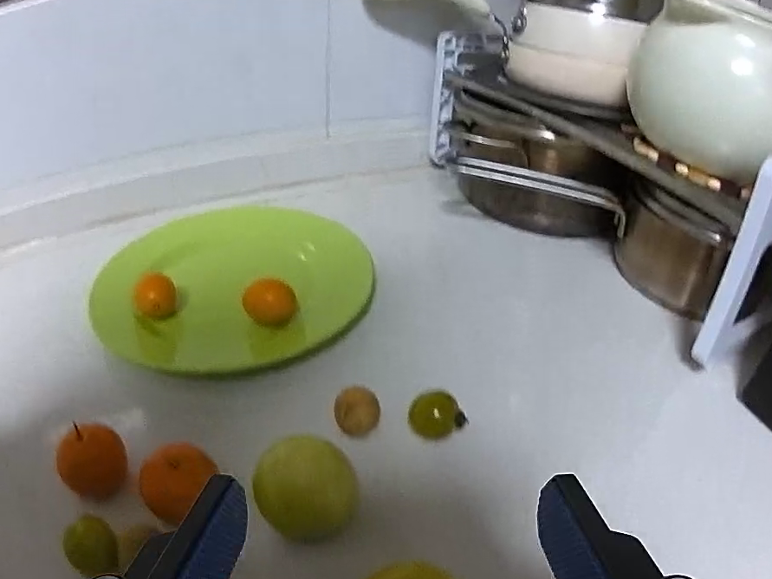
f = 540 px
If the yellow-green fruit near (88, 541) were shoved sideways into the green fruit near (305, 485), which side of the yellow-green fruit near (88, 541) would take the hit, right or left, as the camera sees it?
right
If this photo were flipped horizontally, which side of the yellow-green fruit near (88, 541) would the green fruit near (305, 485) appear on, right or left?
left
